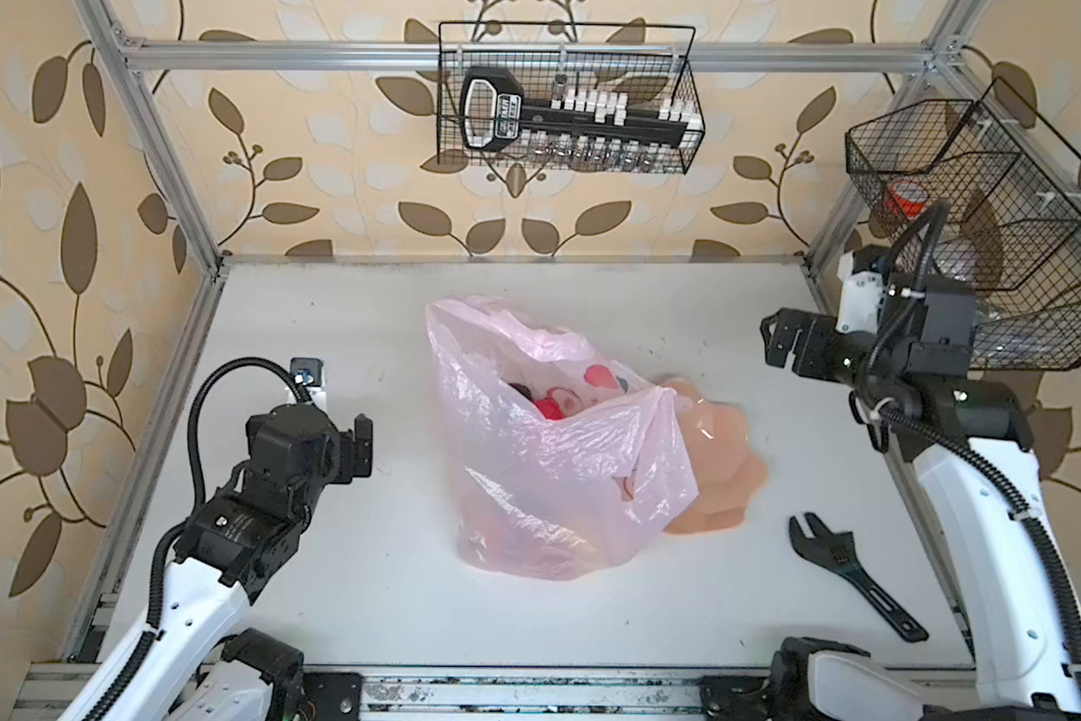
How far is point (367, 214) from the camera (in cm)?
118.5
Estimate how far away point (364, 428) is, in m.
0.724
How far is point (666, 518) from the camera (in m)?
0.717
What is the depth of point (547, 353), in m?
0.701
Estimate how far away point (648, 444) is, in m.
0.716
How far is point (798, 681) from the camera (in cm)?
67.1
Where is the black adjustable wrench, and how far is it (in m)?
(820, 547), 0.872 m
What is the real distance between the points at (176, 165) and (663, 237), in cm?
89.2
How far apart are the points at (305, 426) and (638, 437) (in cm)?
36.3
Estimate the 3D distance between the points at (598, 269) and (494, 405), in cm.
56.4
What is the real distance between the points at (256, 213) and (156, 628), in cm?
85.4
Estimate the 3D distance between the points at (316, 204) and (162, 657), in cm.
83.8
